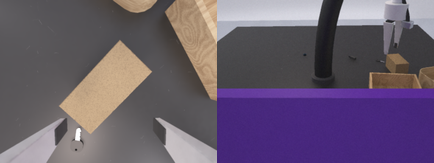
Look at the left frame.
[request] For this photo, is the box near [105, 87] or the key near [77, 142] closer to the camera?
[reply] The box
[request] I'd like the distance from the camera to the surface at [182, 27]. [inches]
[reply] Roughly 6in
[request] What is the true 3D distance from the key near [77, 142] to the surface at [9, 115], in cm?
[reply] Roughly 12cm
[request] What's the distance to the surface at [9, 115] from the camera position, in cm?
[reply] Roughly 19cm
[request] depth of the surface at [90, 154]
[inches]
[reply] Roughly 8in
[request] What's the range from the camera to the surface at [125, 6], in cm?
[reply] Roughly 16cm
